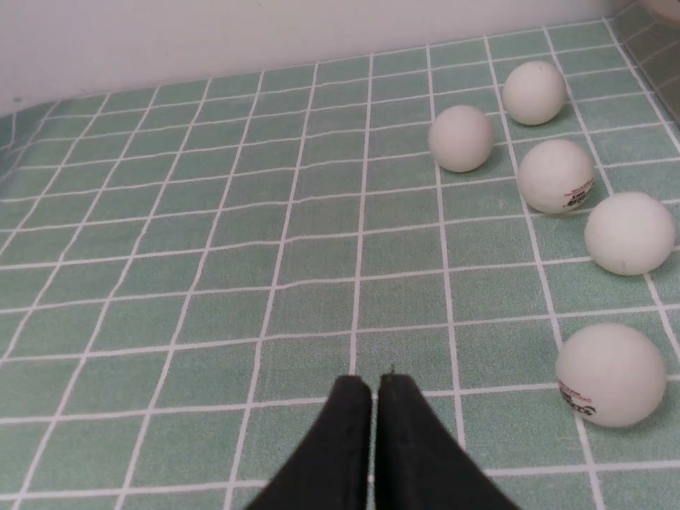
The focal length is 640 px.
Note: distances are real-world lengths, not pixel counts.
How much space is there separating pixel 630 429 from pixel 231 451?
16.2 cm

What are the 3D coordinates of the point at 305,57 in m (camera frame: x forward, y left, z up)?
(0.577, 0.031, 0.177)

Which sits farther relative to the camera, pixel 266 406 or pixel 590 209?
pixel 590 209

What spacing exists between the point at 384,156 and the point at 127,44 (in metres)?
0.30

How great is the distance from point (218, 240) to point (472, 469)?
313mm

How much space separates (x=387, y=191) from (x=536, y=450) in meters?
0.19

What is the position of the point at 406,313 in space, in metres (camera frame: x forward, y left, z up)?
(0.314, -0.033, -0.029)

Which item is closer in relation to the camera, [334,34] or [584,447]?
[584,447]

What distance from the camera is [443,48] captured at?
0.53 metres

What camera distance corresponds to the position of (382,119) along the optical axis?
457 mm

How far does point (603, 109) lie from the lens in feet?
1.39

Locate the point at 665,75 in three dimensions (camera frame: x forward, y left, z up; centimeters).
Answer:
(38.9, -19.9, 11.0)

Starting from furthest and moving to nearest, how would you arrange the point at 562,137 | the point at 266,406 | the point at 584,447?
the point at 562,137 → the point at 266,406 → the point at 584,447

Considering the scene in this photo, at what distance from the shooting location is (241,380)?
29.8 cm

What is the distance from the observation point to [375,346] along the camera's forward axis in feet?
0.99

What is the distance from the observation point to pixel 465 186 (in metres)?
0.38

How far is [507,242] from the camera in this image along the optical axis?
1.117ft

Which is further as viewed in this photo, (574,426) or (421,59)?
(421,59)

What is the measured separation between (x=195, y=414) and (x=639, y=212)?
0.22m

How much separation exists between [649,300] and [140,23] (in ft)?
1.56

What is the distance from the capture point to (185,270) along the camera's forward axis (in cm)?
36.4

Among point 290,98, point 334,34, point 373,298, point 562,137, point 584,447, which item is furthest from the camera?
point 334,34

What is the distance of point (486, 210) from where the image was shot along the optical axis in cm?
36.3
